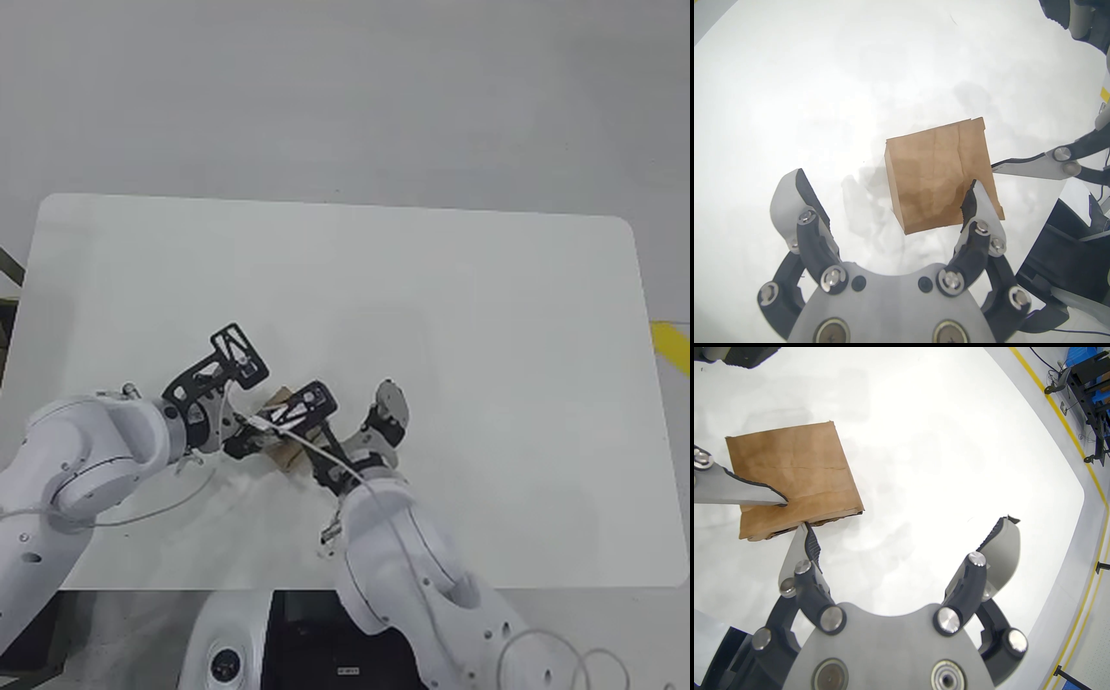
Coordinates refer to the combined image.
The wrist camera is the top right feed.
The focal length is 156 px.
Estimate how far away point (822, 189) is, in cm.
19.8
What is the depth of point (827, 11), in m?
0.208
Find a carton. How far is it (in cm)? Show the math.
Location: (937, 175)
Opposite edges: (930, 129), (951, 225)
Span in pixels = sqrt((951 - 930)^2 + (225 - 129)^2) = 98 px
Actual span: about 8.3 cm
Distance = focal length * actual span / span in pixels = 156 * 8.3 / 98 = 13.2 cm
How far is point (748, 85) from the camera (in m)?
0.194
